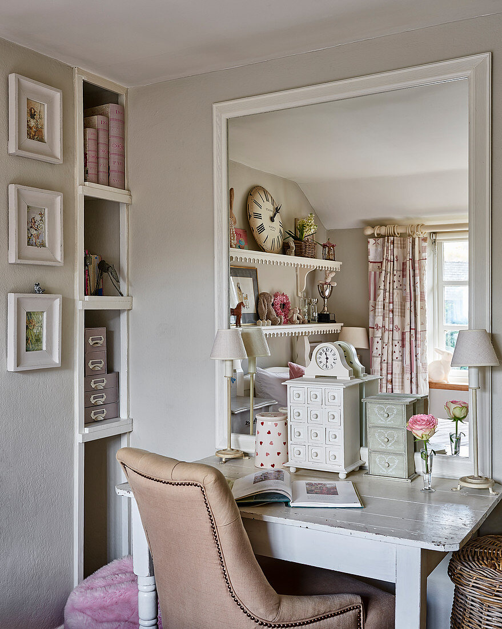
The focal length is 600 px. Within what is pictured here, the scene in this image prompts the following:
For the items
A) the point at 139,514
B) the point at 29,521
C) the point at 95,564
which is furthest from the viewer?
the point at 95,564

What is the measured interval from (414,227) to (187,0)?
1.13 meters

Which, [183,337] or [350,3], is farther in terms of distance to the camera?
[183,337]

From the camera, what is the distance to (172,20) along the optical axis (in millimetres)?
2154

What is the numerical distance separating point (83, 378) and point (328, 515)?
1359 mm

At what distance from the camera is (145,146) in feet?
9.35

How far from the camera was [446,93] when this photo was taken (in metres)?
2.17

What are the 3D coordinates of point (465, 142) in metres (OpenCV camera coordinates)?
(0.76, -0.61, 2.14)

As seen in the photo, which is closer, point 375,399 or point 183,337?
point 375,399

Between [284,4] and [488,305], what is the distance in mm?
1248

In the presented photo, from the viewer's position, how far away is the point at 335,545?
173 cm

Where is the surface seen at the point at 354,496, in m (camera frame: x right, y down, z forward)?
(0.33, 0.58, 1.90)

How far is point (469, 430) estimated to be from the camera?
2123 millimetres

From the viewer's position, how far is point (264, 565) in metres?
2.11

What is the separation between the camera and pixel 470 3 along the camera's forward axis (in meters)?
2.01

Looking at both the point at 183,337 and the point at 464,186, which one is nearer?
the point at 464,186

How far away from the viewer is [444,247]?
2.19 m

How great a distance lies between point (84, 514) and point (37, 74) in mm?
2015

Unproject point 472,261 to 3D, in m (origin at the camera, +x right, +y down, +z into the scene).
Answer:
(0.79, -0.19, 2.13)

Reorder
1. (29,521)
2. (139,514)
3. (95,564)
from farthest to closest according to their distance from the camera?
(95,564) → (29,521) → (139,514)

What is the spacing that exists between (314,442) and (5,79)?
1829 mm

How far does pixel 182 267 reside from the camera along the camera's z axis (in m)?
2.75

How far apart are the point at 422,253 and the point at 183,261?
42.4 inches
